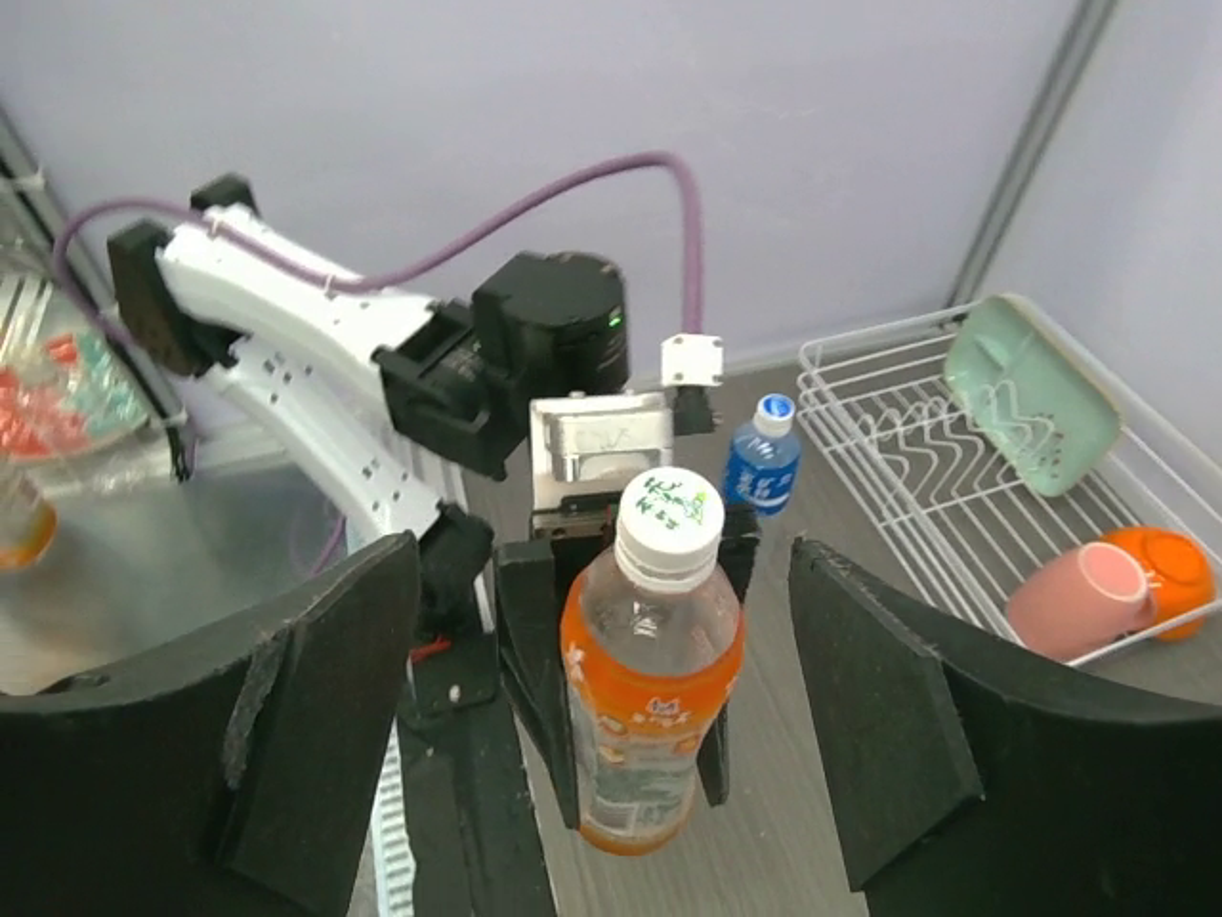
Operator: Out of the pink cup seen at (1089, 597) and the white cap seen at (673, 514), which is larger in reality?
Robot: The pink cup
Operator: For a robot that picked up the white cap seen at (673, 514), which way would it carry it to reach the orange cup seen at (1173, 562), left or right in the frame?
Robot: Right
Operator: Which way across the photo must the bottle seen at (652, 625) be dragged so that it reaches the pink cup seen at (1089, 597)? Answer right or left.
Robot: Right
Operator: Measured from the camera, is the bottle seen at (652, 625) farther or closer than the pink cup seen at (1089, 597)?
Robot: Closer
